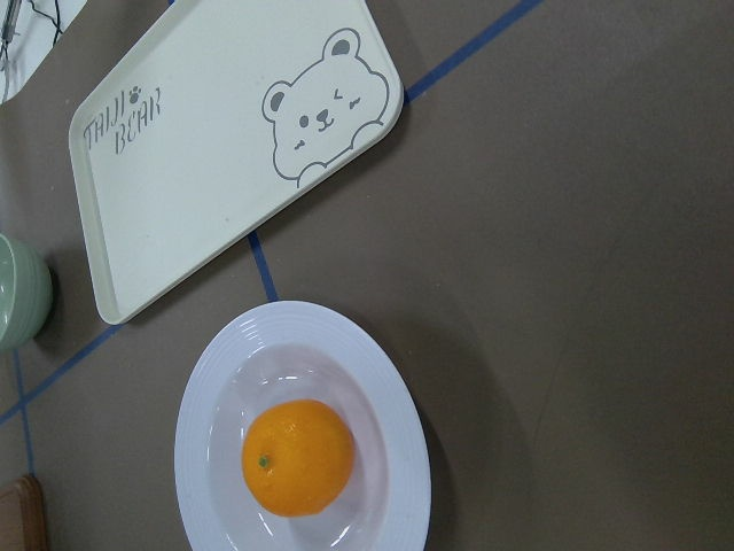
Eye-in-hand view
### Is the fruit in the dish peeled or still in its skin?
Whole and unpeeled

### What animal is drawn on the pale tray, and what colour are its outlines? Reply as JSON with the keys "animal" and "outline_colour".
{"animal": "bear", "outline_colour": "grey"}

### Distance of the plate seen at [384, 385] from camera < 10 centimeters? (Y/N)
N

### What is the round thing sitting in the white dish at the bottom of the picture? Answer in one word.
Orange

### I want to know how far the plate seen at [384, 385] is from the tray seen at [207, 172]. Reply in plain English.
Straight-line distance, the plate seen at [384, 385] to the tray seen at [207, 172]: 27.4 centimeters.

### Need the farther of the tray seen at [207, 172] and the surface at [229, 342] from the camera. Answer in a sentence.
Of the tray seen at [207, 172] and the surface at [229, 342], the more remote from the camera is the tray seen at [207, 172].

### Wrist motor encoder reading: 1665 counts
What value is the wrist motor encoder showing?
The wrist motor encoder reads 1665 counts.

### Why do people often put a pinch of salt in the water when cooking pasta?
Salt in the water seasons the pasta as it cooks, so it tastes less bland.

